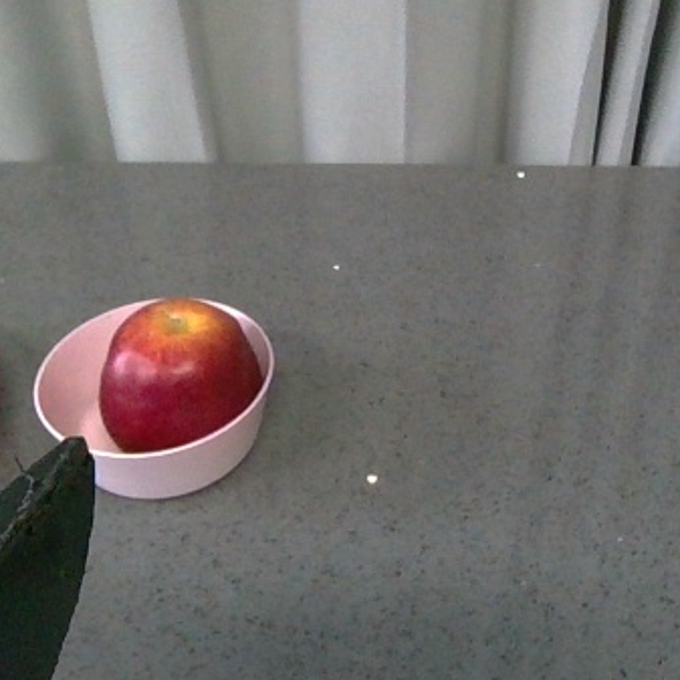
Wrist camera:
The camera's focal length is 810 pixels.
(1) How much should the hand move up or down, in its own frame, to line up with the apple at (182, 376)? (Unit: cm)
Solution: Down: 15.9 cm.
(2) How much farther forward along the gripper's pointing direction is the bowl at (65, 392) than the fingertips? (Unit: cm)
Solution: ~25.5 cm.
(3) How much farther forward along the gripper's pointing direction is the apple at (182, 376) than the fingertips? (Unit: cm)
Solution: ~22.8 cm.
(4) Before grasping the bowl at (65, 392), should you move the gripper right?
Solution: No.
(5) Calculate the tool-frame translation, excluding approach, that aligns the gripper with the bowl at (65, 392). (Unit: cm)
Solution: Left: 16.2 cm and down: 18.9 cm.
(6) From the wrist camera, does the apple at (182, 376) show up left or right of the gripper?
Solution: Left.
